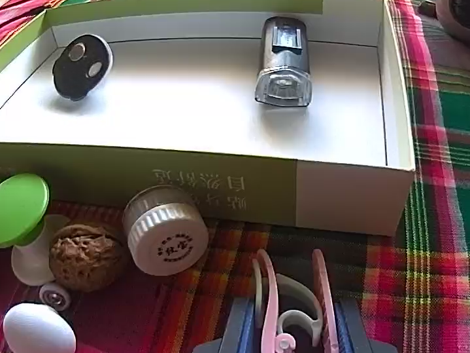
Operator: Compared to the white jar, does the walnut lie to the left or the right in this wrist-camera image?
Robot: left
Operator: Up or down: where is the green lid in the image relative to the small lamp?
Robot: down
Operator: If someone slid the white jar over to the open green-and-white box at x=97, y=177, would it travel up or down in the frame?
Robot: up
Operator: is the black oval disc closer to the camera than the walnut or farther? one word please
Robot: farther
